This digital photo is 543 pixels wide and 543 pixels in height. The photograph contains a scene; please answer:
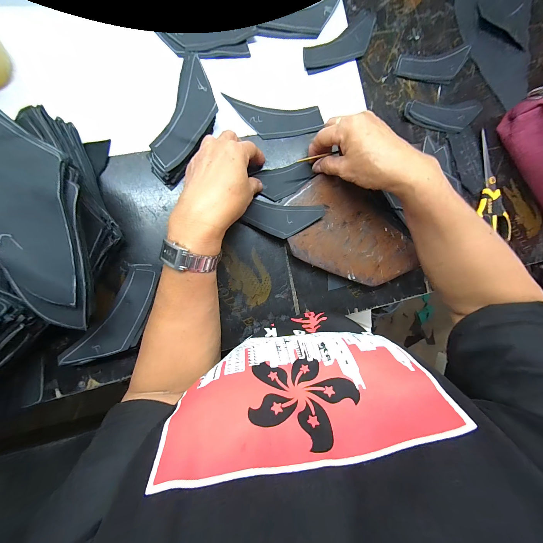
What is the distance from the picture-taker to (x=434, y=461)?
14.1 cm

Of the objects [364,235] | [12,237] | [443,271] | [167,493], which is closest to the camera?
[167,493]

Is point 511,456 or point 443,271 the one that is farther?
point 443,271

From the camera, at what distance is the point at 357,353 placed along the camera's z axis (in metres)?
0.216

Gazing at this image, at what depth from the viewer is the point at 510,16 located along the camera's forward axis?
0.376 meters

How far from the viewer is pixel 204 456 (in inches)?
5.82

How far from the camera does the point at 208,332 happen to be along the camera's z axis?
247mm

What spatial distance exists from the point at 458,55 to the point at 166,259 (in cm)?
53.9

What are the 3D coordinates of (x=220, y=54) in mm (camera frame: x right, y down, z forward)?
(-66, -284, 298)

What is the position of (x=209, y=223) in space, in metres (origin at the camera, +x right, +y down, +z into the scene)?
(-0.056, -0.043, 0.207)

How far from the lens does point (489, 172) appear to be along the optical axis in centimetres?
37.7

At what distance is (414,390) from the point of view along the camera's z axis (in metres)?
0.182

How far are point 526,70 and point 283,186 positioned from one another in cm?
48.0

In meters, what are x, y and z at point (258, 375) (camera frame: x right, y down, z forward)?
(-0.011, 0.090, 0.200)

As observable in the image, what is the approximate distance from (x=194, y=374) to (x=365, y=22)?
1.725ft

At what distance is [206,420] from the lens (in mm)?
168

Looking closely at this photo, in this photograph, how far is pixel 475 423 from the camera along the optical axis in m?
0.151

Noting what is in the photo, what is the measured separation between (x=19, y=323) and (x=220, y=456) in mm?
228

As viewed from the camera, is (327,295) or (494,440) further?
(327,295)

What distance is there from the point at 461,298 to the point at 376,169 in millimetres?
186

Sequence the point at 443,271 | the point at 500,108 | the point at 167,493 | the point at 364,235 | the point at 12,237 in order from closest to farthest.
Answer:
the point at 167,493, the point at 12,237, the point at 443,271, the point at 364,235, the point at 500,108

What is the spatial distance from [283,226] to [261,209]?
0.038m

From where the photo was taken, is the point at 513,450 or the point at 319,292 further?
the point at 319,292
